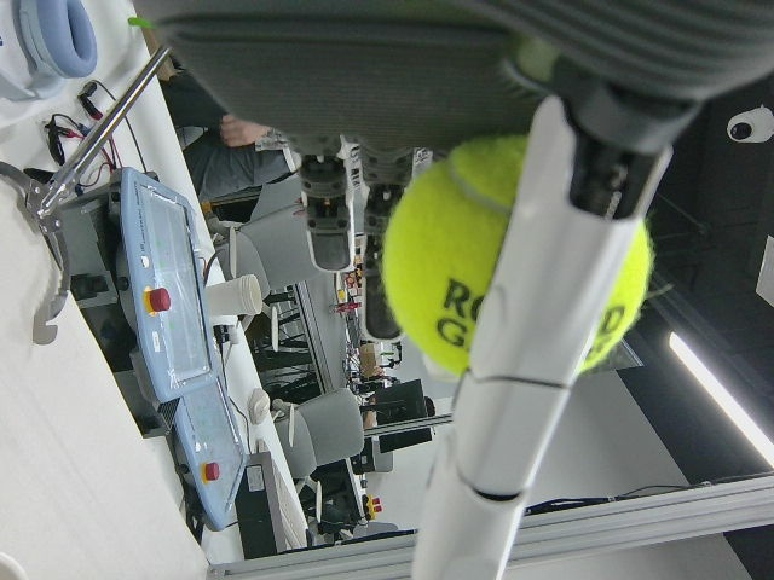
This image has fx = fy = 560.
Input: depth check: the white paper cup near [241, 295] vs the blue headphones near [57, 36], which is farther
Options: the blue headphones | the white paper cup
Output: the white paper cup
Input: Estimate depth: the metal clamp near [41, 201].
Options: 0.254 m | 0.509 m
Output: 0.509 m
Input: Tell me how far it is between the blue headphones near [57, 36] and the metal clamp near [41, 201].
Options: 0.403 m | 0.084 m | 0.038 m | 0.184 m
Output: 0.184 m
